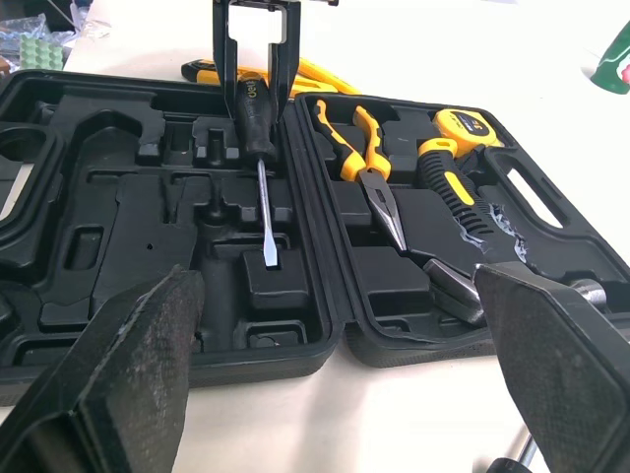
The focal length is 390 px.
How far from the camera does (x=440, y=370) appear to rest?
0.627 feet

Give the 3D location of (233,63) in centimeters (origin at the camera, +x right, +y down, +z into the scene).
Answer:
(-5.5, -11.7, 26.1)

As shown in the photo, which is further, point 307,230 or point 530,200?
point 530,200

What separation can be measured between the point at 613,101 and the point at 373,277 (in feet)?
1.790

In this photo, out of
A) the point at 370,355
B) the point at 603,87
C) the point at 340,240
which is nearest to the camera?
the point at 370,355

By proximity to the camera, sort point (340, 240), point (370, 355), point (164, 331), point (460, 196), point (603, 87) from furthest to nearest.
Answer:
point (603, 87), point (460, 196), point (340, 240), point (370, 355), point (164, 331)

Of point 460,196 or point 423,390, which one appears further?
point 460,196

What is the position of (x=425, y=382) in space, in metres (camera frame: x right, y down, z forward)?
(0.054, 0.071, 0.185)

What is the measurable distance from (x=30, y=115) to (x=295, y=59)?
0.598 feet

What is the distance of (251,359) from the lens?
0.512 feet

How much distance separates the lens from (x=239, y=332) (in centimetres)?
17.7

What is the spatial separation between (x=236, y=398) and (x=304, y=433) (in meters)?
0.032

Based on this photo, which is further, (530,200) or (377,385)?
(530,200)

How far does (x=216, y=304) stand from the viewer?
18.3 centimetres

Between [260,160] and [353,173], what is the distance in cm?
6.2

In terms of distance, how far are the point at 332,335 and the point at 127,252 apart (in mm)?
106

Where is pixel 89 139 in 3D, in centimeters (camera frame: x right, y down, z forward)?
(-14.8, -6.3, 25.1)

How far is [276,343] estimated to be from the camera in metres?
0.177

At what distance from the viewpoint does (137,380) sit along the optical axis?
0.198ft

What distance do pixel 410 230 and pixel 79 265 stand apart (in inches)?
7.00

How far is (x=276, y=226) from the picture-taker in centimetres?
22.0

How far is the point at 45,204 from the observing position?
7.73 inches

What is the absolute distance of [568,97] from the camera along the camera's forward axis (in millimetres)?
504
